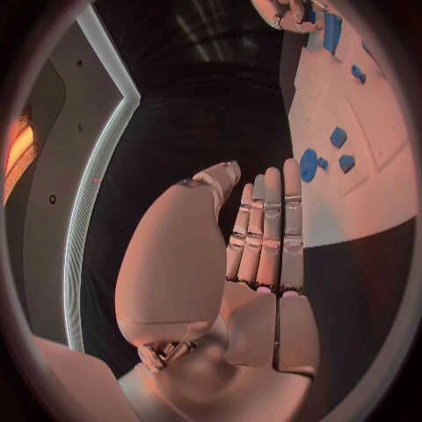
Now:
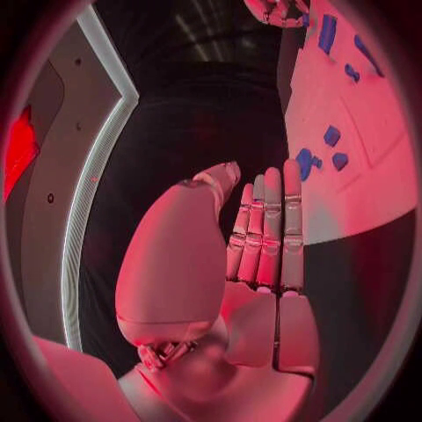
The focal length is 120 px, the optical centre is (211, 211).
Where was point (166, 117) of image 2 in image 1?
[168, 117]
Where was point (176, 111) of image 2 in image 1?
[177, 111]
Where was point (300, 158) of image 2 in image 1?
[305, 159]
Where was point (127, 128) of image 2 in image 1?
[128, 129]
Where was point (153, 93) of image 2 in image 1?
[154, 94]
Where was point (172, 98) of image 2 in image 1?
[174, 98]
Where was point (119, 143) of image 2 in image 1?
[120, 144]
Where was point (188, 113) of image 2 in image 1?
[190, 114]
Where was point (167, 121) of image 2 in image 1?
[169, 122]
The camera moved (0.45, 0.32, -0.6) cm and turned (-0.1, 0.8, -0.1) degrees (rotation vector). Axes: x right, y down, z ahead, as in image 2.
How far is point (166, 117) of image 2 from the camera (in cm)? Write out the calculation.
Match in image 1: (168, 117)
Lens distortion: too large to triangulate
Depth by eye ≈ 103.3 cm
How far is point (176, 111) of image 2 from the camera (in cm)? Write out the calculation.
Match in image 1: (177, 111)
Lens distortion: too large to triangulate
Depth by eye ≈ 102.7 cm
